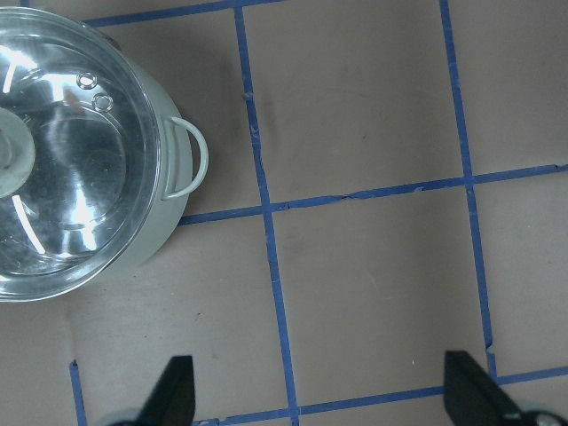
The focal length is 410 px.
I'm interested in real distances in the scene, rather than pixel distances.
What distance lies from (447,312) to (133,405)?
378 millimetres

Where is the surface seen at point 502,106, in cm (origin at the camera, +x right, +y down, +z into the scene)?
(24.9, -12.2, 47.2)

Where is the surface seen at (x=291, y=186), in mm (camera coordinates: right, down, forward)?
(7, -30, 472)

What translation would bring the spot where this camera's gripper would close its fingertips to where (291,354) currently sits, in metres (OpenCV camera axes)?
(-0.005, 0.105, 0.315)

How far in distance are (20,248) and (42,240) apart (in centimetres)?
2.1

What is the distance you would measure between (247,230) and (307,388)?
0.640ft

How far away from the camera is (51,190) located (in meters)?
0.42

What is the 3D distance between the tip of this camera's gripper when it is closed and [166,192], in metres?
0.23

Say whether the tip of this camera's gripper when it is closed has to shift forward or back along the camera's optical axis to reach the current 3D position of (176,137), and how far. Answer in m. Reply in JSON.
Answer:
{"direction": "forward", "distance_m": 0.211}

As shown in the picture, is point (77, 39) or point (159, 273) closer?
point (77, 39)

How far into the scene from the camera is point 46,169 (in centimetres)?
42.2

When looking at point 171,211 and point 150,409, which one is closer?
point 150,409

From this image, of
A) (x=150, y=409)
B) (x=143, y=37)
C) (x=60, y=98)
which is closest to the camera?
(x=150, y=409)

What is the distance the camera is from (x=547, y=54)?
1.547 ft

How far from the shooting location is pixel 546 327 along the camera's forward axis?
477 mm

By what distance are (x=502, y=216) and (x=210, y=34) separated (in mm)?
394

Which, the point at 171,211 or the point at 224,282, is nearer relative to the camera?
the point at 171,211

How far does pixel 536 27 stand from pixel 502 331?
0.35 metres

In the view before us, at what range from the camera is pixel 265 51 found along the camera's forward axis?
469 mm

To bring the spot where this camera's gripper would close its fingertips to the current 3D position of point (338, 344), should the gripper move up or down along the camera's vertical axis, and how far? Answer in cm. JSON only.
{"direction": "down", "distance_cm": 9.4}

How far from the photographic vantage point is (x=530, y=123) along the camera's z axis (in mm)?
473

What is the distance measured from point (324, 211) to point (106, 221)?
233 millimetres

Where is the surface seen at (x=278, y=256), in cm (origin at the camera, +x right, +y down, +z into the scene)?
(-0.9, 5.0, 47.3)

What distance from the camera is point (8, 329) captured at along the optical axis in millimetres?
473

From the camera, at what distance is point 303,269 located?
474 millimetres

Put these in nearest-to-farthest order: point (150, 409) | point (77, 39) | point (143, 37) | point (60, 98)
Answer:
point (150, 409) → point (77, 39) → point (60, 98) → point (143, 37)

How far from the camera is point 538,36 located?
1.546 feet
